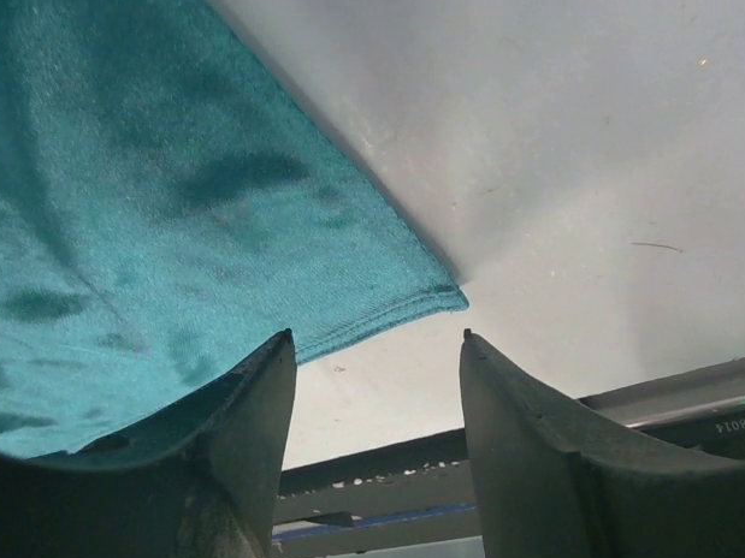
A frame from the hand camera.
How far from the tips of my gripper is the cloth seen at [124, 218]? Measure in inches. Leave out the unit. 3.1
